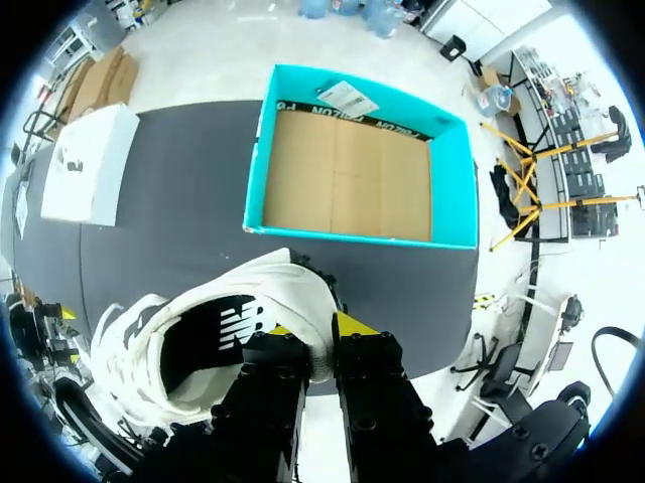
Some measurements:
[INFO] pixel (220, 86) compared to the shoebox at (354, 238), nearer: the shoebox at (354, 238)
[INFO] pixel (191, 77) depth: 40.7 in
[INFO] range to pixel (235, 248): 15.8 in
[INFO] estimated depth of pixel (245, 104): 15.9 in
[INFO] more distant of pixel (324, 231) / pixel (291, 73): pixel (324, 231)
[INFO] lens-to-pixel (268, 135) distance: 13.5 in
